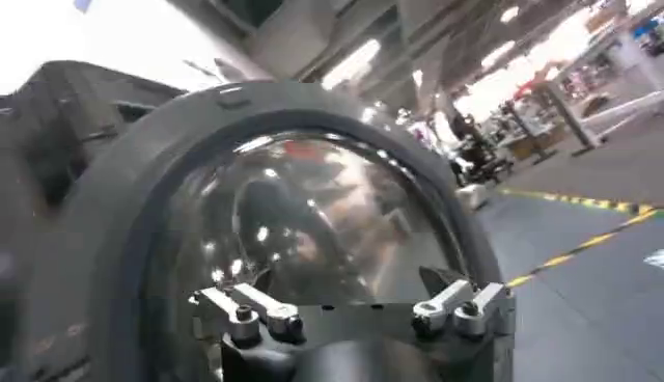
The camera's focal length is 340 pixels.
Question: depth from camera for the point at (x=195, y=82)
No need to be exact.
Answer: 9 ft

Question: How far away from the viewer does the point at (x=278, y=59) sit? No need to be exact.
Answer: 17 ft

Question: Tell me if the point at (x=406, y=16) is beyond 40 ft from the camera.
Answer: nope

